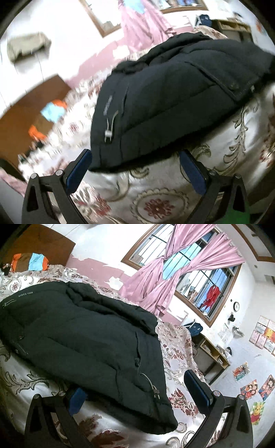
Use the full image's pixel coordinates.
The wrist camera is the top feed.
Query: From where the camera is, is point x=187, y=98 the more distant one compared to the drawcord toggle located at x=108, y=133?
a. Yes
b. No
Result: b. No
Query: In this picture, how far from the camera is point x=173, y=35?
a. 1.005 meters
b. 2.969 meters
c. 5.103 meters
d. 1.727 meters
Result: a. 1.005 meters
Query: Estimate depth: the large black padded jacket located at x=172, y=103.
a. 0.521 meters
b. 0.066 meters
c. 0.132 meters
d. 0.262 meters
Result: c. 0.132 meters
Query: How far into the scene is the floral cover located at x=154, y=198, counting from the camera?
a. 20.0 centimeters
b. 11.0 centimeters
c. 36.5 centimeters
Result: b. 11.0 centimeters
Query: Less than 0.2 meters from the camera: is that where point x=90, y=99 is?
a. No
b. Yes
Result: a. No
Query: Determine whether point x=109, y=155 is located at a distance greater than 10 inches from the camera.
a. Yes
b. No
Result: b. No
